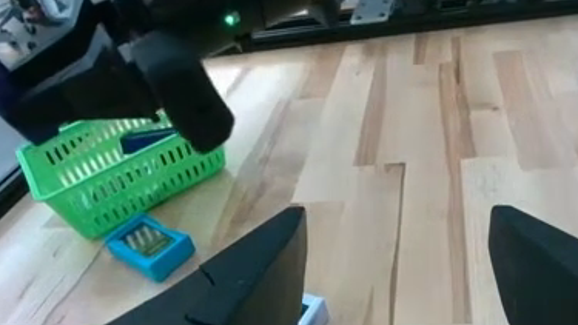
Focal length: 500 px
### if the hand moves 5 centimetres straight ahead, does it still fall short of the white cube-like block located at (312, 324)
yes

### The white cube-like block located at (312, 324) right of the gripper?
no

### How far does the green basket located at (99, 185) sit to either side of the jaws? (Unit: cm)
20.3 centimetres to the left

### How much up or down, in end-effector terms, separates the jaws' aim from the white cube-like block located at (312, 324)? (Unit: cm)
13.3 centimetres down

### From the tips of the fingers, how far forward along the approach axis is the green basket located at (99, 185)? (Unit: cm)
23.9 centimetres

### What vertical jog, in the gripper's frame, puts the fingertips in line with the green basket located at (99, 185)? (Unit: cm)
10.6 centimetres down

